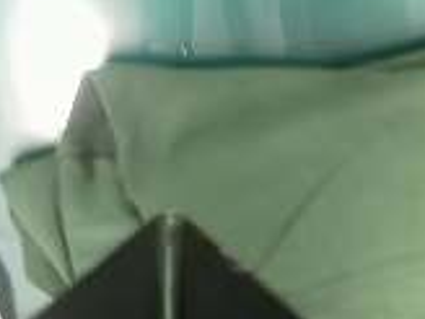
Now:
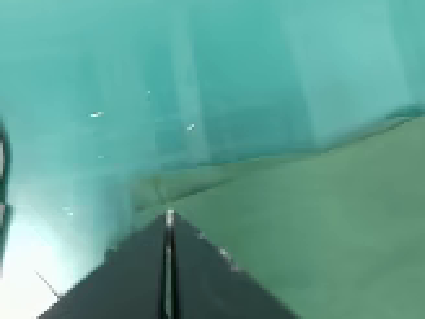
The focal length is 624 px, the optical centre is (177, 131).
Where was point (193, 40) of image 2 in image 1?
out of view
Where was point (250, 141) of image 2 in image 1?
out of view
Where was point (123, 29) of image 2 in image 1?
out of view
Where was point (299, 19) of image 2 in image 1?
out of view
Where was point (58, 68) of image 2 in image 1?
out of view
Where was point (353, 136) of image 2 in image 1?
out of view
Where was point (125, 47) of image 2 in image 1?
out of view
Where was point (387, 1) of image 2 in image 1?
out of view
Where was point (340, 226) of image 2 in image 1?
out of view
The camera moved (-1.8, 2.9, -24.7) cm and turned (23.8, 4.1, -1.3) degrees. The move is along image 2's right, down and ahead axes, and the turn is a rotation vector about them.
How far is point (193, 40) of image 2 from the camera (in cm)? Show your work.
Match in image 1: out of view, so can't triangulate
Depth ≈ 52.0 cm
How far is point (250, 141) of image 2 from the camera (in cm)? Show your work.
Match in image 1: out of view, so can't triangulate
Depth ≈ 50.1 cm
